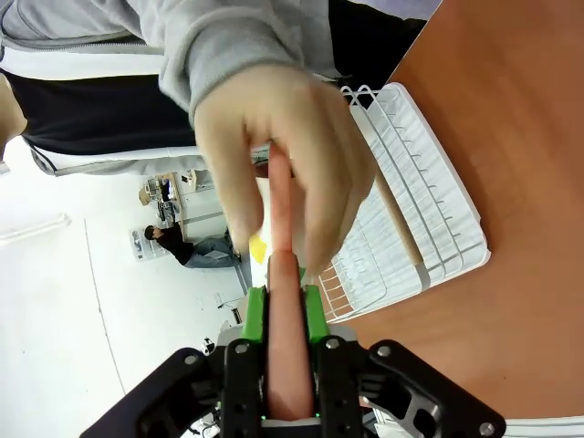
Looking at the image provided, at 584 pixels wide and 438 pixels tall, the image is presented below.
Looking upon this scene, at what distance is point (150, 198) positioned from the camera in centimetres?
548.5

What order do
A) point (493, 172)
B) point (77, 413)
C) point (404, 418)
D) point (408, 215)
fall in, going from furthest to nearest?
point (77, 413)
point (408, 215)
point (493, 172)
point (404, 418)

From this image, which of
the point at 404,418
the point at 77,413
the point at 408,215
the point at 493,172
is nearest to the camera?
the point at 404,418

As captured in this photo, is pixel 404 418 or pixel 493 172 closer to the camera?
pixel 404 418

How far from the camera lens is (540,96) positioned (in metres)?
0.287

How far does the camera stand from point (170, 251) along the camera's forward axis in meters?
5.206

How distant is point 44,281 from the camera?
14.801 feet

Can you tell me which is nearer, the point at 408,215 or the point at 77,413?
the point at 408,215

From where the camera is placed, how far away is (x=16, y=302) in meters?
4.163

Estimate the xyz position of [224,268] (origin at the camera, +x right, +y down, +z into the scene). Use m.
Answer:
(-1.197, 0.771, 5.743)

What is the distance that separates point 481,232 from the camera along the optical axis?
0.389 meters

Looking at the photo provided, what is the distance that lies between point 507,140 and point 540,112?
0.206ft

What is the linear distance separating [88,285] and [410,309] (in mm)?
5637

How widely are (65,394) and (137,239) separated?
3.028 meters

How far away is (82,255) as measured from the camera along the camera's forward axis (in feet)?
16.301

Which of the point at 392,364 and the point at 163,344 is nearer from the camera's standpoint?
the point at 392,364

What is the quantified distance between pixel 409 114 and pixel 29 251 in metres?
6.443

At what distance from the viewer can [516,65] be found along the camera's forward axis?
11.89 inches

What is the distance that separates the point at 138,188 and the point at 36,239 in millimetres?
2233

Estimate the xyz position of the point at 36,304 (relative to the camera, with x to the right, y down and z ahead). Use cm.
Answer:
(-434.7, 134.3, 429.9)

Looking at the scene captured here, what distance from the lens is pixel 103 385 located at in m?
4.187

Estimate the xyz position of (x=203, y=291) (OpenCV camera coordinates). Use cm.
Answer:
(-152.7, 113.1, 543.6)

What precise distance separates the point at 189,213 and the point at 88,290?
2.264 m
